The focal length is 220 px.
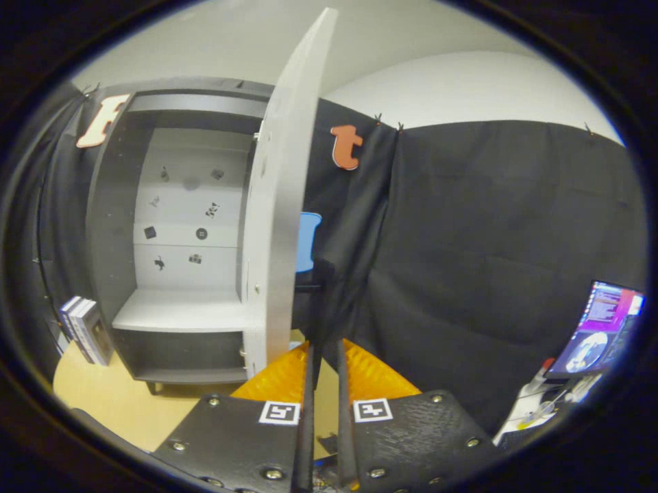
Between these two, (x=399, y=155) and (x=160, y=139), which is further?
(x=399, y=155)

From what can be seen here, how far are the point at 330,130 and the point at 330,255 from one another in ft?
2.60

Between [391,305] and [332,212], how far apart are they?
657 millimetres

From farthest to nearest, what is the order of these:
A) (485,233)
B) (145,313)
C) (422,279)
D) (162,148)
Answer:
(422,279) → (485,233) → (162,148) → (145,313)

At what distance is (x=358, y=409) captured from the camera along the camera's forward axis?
0.06 meters

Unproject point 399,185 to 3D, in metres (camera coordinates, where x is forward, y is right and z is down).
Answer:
(1.144, 0.385, -0.386)

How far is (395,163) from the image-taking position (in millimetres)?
1179

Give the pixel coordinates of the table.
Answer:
[109, 404]

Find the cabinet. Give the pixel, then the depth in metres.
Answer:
[184, 226], 0.629 metres

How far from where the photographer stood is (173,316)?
431 mm

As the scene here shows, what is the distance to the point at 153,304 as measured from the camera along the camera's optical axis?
461mm

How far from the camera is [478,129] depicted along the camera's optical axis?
71.4 cm

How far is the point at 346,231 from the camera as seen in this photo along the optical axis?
3.985 feet

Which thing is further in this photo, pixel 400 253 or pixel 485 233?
pixel 400 253

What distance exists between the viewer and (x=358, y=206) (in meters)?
1.21

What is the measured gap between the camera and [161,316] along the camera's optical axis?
1.357 ft

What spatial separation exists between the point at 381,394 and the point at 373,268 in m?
1.24

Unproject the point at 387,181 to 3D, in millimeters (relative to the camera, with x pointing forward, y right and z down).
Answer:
(1231, 340, -434)

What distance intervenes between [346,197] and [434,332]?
0.92m
